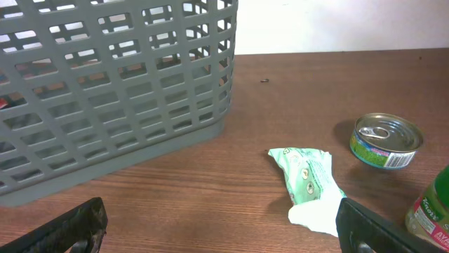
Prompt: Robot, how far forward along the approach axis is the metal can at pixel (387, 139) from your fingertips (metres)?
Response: 0.182 m

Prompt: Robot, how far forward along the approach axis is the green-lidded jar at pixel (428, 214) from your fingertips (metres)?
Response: 0.074 m

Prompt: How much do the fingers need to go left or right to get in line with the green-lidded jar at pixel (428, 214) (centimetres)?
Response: 17.6 cm to the right

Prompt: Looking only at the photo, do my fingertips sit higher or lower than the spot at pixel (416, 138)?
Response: lower

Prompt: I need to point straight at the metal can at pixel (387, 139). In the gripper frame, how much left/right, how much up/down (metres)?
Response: 0.208 m to the right; 0.063 m down

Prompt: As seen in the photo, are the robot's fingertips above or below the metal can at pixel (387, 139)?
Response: below

